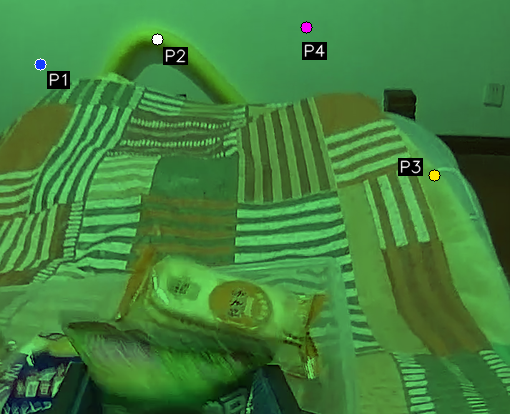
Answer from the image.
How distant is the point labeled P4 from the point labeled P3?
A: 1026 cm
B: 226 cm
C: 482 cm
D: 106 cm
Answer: D
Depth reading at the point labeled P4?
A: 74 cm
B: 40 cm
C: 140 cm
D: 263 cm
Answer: C
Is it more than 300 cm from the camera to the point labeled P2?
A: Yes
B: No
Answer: B
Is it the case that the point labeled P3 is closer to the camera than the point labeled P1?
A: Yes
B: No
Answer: A
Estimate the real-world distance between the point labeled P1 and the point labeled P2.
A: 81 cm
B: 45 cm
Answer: B
